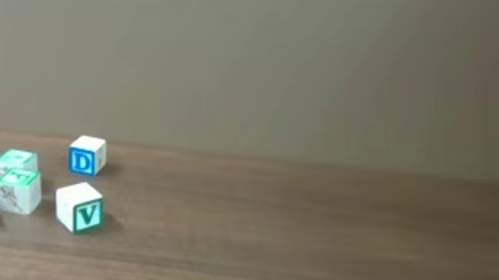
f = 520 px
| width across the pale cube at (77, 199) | 3.9 cm |
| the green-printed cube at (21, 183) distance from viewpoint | 45.2 cm |
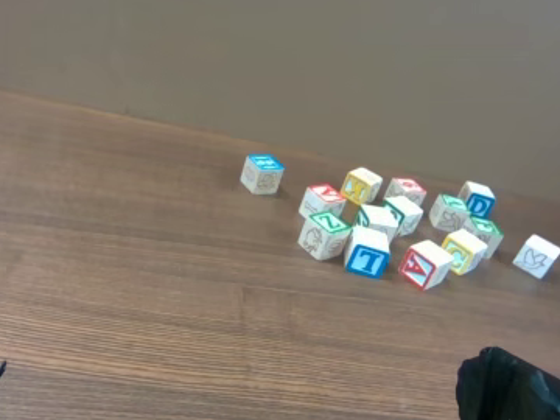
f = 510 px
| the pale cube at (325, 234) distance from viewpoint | 42.8 cm |
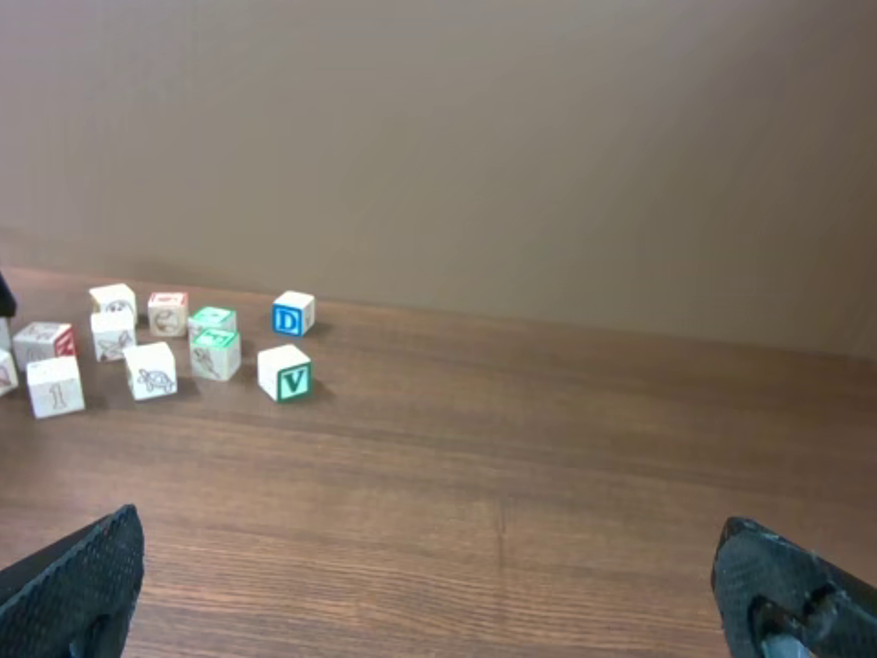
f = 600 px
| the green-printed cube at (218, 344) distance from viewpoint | 45.2 cm |
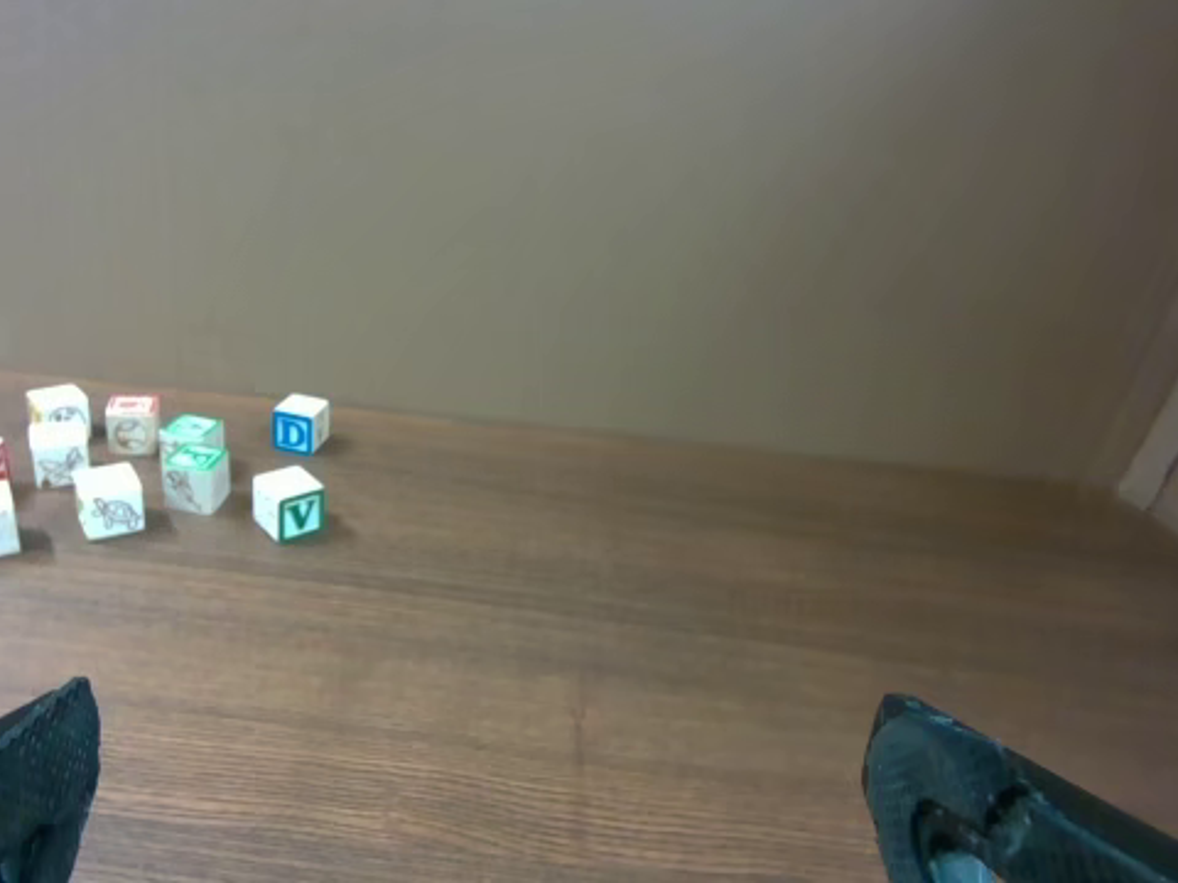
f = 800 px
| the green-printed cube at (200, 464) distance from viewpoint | 45.3 cm |
